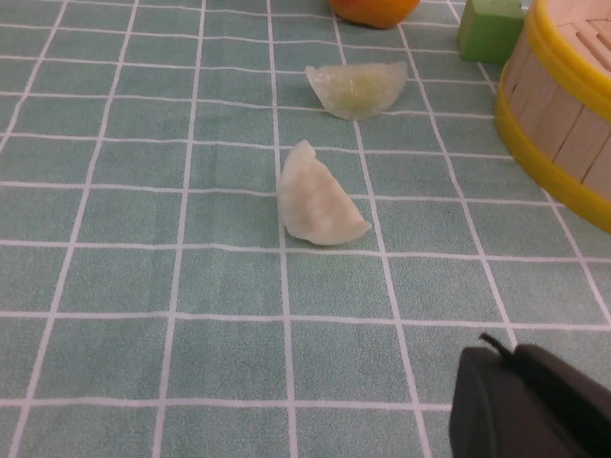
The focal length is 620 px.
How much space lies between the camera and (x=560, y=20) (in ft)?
1.389

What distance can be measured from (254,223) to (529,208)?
14.5 cm

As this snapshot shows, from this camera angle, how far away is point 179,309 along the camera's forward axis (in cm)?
25.7

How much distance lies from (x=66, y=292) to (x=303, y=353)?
0.338ft

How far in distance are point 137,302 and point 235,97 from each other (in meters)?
0.166

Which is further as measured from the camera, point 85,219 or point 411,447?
point 85,219

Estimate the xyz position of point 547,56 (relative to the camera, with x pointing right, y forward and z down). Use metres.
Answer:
(0.125, 0.332, -0.090)

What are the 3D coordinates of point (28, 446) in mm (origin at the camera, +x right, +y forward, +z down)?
(-95, 207, 75)

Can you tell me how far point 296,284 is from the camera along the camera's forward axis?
0.274m

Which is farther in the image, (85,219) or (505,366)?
(85,219)

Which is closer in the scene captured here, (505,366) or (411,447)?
(505,366)

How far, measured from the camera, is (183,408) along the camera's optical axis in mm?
224

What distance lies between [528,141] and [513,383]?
273 mm

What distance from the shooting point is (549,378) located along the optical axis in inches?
4.08

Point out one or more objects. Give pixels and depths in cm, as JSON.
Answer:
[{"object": "steamer wall", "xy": [594, 148], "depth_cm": 31.4}]

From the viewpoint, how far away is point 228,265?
10.94 inches

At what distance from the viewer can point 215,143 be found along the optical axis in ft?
1.118

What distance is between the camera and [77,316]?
248 millimetres
